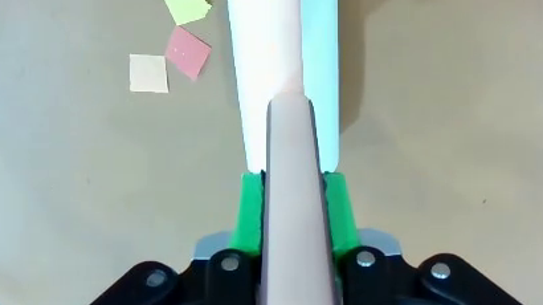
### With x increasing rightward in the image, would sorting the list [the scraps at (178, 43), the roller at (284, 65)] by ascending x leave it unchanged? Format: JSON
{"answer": "yes"}

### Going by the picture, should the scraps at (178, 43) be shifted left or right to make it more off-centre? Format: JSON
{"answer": "left"}

